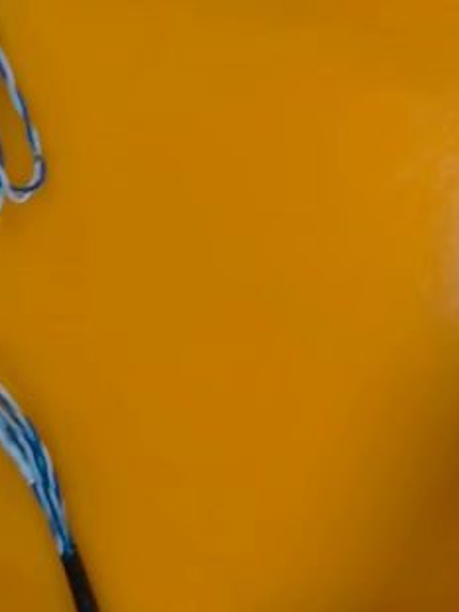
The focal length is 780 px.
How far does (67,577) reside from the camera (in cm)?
19.1

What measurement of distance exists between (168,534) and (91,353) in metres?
0.051

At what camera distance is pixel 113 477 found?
0.626ft

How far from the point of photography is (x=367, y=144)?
186mm

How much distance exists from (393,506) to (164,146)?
107mm

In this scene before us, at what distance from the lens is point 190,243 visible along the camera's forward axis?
185 mm

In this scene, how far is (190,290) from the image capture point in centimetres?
18.6

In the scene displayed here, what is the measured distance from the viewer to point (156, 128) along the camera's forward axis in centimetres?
18.0

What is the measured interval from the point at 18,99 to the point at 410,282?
10.1 centimetres

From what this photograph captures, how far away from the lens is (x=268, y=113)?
182 millimetres

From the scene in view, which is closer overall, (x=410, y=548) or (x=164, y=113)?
(x=164, y=113)

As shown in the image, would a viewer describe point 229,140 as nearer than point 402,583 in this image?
Yes

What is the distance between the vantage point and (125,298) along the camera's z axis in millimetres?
185

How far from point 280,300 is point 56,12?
8.2 centimetres

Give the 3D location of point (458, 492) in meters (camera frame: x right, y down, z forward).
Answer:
(0.059, 0.049, 0.200)

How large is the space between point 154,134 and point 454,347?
0.089 m

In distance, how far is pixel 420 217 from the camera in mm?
189

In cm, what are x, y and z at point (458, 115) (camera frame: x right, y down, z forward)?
(5.3, -4.4, 18.7)

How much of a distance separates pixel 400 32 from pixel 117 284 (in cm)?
8.7

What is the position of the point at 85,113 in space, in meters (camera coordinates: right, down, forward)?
(-0.033, -0.043, 0.178)
